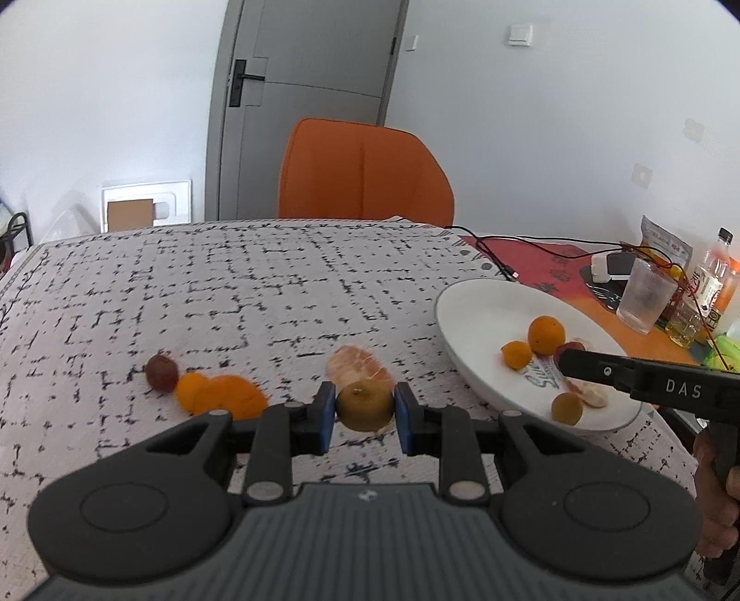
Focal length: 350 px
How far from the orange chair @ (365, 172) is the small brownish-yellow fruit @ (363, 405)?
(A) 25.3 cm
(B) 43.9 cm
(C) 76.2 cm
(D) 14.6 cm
(C) 76.2 cm
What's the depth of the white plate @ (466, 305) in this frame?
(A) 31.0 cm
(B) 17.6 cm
(A) 31.0 cm
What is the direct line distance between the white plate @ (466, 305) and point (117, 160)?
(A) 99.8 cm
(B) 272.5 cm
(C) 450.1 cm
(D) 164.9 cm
(D) 164.9 cm
